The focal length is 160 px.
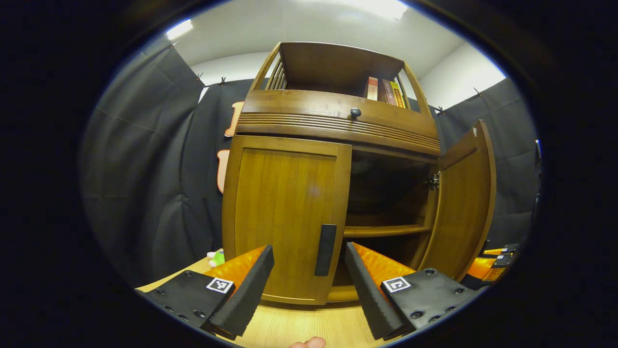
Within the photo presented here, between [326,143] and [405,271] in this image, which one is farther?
[326,143]

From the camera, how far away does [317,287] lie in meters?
0.316

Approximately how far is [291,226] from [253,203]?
10.3 centimetres

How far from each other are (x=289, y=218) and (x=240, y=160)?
0.187 meters

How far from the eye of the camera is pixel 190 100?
731 millimetres

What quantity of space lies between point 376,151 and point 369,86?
420 mm

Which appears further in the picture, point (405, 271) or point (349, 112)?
point (349, 112)

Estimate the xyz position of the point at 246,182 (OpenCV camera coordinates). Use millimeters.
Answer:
(-140, 16, 328)

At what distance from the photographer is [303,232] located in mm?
327

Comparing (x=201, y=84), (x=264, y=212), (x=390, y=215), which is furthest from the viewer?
(x=201, y=84)

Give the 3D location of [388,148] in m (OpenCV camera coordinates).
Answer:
(0.199, -0.079, 0.341)

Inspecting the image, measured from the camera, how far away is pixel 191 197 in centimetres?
78.1

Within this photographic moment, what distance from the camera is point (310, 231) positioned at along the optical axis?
328mm

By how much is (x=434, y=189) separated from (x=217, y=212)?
1.139 m

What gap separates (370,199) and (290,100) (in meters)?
0.577

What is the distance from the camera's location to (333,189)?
1.101 feet

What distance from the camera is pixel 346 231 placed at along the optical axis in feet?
1.163

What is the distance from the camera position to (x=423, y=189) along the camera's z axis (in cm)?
39.0

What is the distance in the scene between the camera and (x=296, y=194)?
33.2 cm

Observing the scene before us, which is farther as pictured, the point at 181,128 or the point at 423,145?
the point at 181,128

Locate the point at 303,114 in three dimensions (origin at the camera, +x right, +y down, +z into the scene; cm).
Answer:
(-1.1, -16.6, 34.3)

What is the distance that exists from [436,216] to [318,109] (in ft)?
1.501

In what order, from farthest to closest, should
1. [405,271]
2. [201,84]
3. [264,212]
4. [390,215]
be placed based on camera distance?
1. [201,84]
2. [390,215]
3. [264,212]
4. [405,271]
